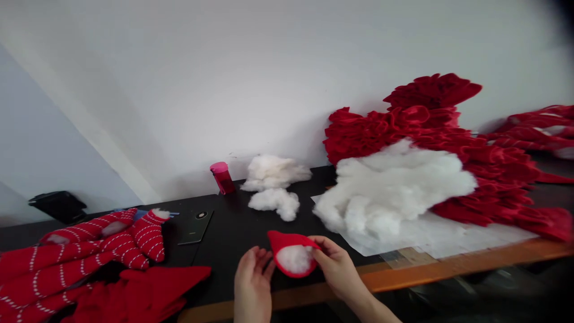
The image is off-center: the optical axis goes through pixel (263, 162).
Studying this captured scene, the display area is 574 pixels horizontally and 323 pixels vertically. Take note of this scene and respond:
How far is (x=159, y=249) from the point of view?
38.8 cm

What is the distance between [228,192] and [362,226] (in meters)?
0.527

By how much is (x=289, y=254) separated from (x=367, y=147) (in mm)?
469

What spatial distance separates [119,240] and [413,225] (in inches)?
31.25

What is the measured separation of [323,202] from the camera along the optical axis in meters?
0.433

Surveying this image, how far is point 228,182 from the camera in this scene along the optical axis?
681 mm

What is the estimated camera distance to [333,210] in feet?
1.297

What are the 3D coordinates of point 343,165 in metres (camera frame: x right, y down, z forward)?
(0.280, 0.014, 0.497)

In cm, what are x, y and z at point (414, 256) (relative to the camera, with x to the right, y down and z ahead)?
(31.7, 26.3, 29.8)

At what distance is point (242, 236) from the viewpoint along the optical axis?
1.986ft

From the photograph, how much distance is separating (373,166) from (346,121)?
10.88 inches

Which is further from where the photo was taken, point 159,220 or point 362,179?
point 159,220

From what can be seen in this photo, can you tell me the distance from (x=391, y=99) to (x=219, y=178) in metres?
0.827

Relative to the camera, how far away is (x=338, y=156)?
0.626 m

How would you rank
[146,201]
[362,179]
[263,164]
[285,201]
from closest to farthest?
[362,179]
[285,201]
[263,164]
[146,201]

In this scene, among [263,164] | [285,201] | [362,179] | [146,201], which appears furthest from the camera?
[146,201]

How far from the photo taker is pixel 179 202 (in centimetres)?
65.9

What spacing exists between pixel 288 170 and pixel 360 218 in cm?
33.3

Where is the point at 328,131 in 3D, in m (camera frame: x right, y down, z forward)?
(0.311, -0.195, 0.683)

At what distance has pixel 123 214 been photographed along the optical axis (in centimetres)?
52.1

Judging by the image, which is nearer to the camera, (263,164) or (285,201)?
(285,201)

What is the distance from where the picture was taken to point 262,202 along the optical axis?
1.620 ft

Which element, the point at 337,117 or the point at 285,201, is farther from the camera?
the point at 337,117
